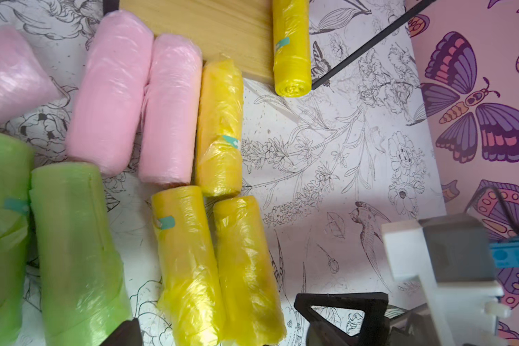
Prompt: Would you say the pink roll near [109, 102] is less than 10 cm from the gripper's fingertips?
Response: No.

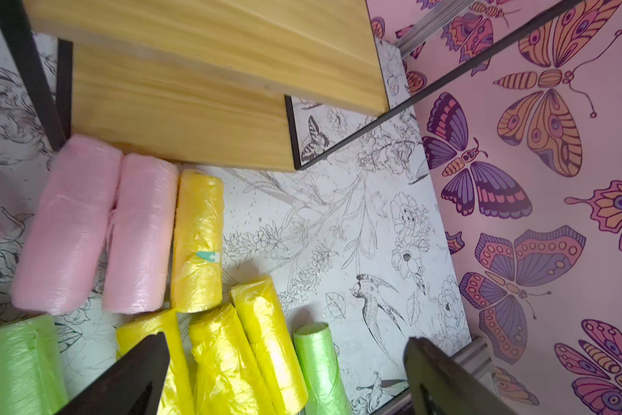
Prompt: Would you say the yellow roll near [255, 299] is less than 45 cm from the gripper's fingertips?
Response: Yes.

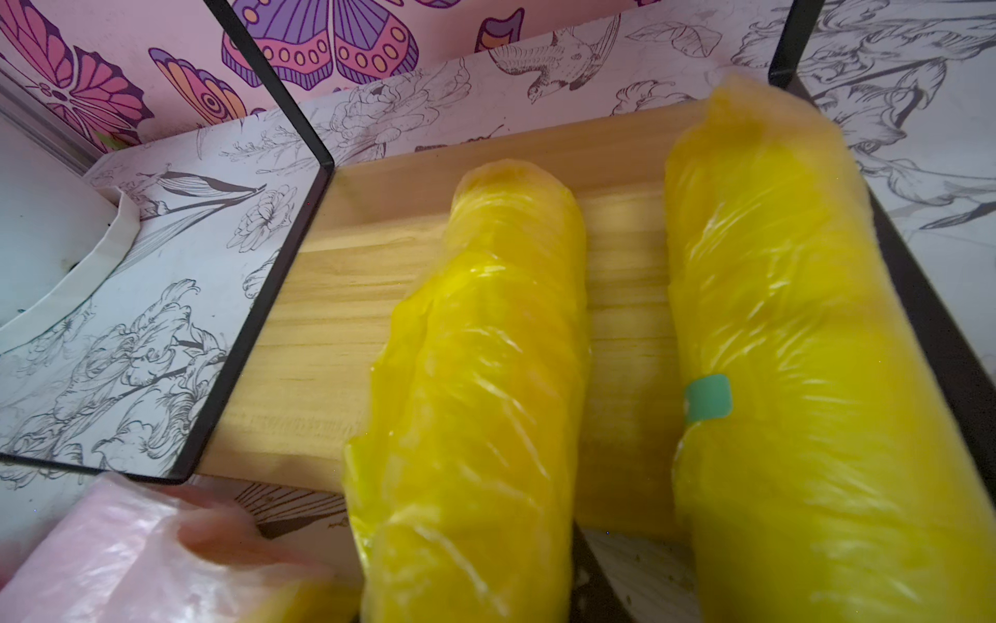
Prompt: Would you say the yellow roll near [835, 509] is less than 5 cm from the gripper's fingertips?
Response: No.

